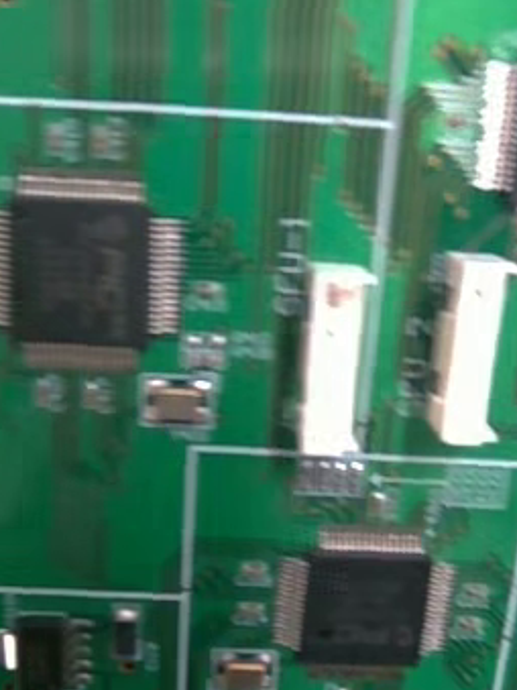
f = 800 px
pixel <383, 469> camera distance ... 6.0 centimetres
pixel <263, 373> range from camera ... 5.8 centimetres
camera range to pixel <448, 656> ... 6.4 centimetres
